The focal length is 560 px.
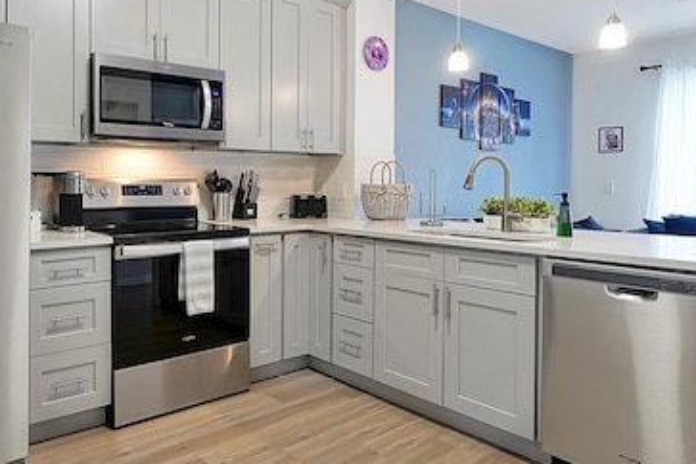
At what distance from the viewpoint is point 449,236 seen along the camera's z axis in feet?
9.00

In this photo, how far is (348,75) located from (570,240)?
77.4 inches

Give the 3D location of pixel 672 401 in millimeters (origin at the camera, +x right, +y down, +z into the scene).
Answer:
(1044, 549, 2074)

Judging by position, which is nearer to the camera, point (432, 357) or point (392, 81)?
point (432, 357)

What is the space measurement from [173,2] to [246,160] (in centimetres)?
113

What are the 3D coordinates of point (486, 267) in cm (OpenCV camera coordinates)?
(58, 15, 258)

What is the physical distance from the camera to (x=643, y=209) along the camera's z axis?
6701mm

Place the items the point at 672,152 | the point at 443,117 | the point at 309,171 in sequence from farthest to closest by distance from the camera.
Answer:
1. the point at 672,152
2. the point at 443,117
3. the point at 309,171

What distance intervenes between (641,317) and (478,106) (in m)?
3.75

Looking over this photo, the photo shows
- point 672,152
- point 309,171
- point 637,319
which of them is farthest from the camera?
point 672,152

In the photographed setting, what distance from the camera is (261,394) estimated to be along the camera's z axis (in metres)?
3.10

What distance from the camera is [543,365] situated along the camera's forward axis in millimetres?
2415

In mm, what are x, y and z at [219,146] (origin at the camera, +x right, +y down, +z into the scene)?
(-785, -519, 3294)

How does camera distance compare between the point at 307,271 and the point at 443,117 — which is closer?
the point at 307,271

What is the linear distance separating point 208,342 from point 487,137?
3.78 m

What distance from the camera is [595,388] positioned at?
226 centimetres

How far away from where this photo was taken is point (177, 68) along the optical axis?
2.94 metres

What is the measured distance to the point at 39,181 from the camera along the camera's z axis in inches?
108

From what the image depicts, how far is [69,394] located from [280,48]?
238cm

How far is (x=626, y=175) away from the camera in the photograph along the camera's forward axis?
269 inches

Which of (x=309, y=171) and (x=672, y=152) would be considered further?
(x=672, y=152)

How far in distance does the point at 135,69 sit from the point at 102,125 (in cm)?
35

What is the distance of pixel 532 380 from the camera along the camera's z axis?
247 cm
